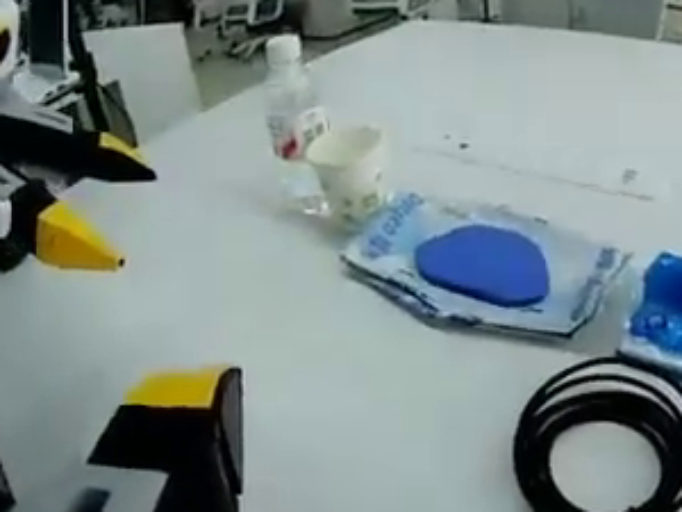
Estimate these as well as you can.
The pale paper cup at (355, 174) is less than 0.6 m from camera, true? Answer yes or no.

yes

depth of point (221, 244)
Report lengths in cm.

50.3

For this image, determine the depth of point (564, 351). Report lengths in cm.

30.7

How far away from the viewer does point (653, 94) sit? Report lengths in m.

0.586

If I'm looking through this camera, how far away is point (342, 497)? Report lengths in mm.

268

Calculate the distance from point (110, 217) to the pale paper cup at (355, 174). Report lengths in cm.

37.8

